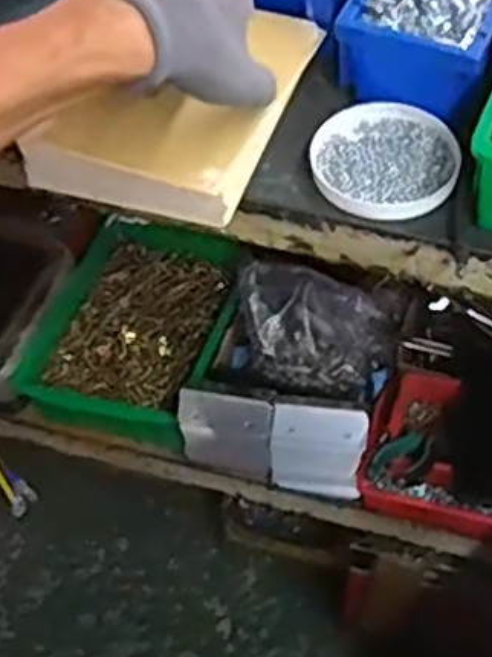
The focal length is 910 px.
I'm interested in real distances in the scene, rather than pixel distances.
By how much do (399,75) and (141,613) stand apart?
844mm

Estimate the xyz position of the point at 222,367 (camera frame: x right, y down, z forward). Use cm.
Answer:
(-2.2, 4.1, 95.4)

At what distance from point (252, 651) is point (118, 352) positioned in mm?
449

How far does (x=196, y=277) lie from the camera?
1055 mm

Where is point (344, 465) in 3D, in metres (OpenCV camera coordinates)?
(0.096, 0.133, 0.880)

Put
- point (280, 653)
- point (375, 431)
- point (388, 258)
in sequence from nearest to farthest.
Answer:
point (388, 258)
point (375, 431)
point (280, 653)

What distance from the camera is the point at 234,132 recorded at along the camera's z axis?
58.2 centimetres

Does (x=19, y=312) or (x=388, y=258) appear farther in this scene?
(x=19, y=312)

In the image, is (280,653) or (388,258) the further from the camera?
(280,653)

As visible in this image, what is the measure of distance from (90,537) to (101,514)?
0.03 metres

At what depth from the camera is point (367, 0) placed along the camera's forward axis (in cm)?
61.4

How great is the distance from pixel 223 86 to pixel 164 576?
88.0 centimetres

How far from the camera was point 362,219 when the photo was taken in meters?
0.59

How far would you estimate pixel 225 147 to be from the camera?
1.885 ft

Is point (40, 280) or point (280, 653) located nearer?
point (40, 280)

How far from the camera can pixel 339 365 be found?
0.92 metres

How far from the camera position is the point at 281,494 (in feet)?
3.04

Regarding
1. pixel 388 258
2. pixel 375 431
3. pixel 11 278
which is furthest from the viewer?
pixel 11 278

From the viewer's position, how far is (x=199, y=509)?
1.30 meters

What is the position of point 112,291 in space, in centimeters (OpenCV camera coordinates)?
(-14.4, -4.0, 104.8)

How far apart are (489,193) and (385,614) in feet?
1.91

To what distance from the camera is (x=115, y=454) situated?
0.98m

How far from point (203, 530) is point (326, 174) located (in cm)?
77.2
